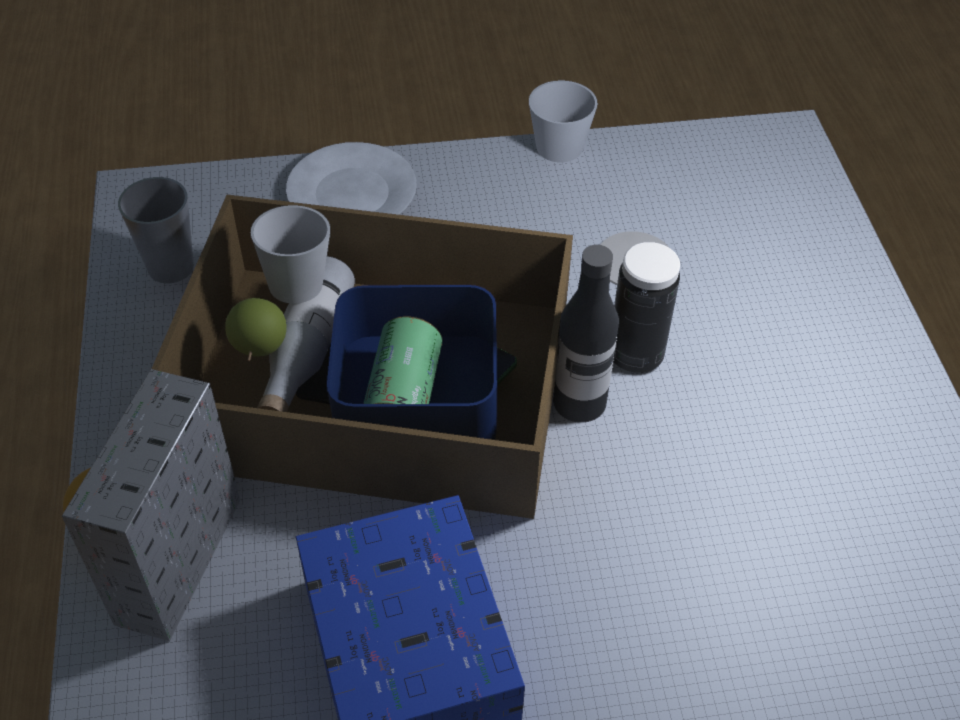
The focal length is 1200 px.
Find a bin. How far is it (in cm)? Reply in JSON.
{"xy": [455, 364], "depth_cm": 132.9}
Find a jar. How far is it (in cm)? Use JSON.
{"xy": [645, 305], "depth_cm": 127.5}
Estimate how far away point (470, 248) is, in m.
1.372
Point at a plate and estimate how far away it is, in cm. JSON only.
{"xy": [353, 178], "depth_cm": 156.8}
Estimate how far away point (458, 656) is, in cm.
104.8
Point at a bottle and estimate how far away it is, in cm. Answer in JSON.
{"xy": [305, 338], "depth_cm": 128.9}
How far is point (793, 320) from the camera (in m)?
1.423
